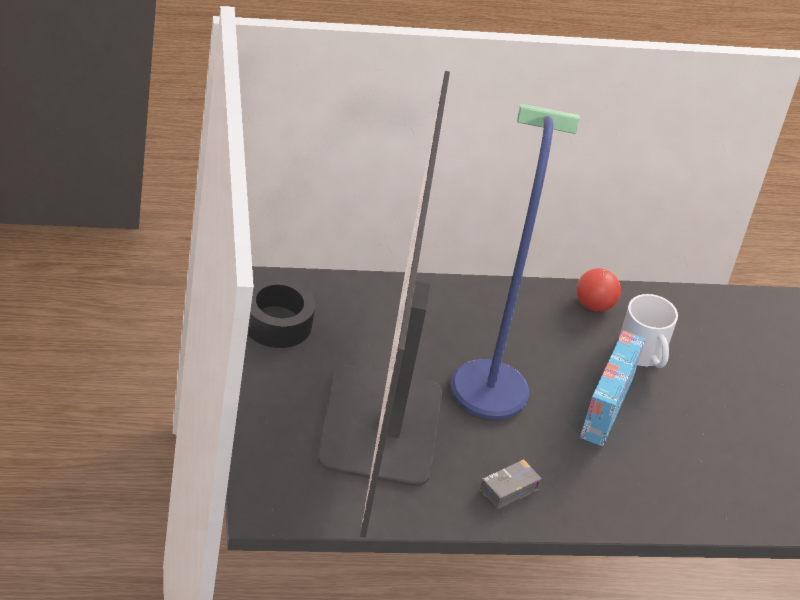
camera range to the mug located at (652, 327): 10.7 ft
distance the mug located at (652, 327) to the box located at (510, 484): 1.3 ft
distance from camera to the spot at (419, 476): 10.0 ft
